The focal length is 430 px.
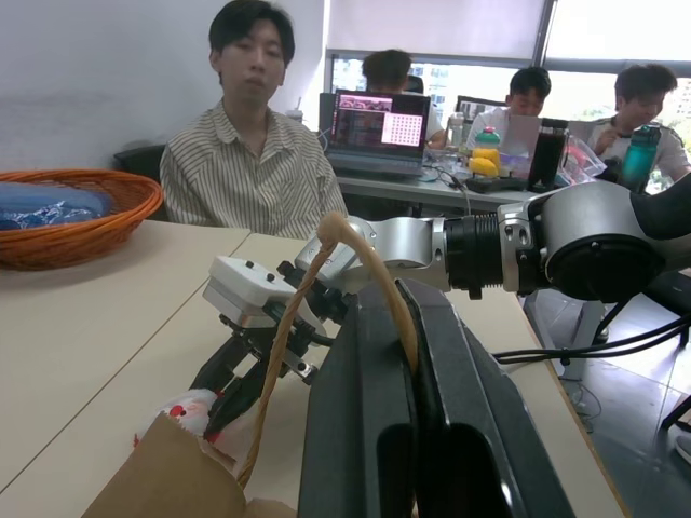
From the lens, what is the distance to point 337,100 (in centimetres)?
132.0

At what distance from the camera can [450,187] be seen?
1.226 meters

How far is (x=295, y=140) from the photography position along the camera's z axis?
38.67 inches

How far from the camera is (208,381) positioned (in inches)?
12.97

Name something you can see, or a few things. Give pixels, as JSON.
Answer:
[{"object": "twisted-paper handle", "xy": [323, 281]}]

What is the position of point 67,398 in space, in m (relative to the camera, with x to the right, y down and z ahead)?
(-0.240, 0.120, 0.364)

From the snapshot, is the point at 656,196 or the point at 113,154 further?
the point at 113,154

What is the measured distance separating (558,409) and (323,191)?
747 millimetres

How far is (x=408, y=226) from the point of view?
31.7cm

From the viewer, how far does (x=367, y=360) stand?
0.210 feet

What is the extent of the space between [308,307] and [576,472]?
9.90 inches

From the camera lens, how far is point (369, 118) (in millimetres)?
1335

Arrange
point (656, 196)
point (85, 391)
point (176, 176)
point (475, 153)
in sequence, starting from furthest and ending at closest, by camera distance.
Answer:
point (475, 153) → point (176, 176) → point (85, 391) → point (656, 196)

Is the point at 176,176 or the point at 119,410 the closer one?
the point at 119,410

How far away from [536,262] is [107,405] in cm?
36.4

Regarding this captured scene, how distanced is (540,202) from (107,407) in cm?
38.4

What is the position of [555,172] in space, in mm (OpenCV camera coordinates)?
(596, -251, 1207)

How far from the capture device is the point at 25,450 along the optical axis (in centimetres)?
31.3
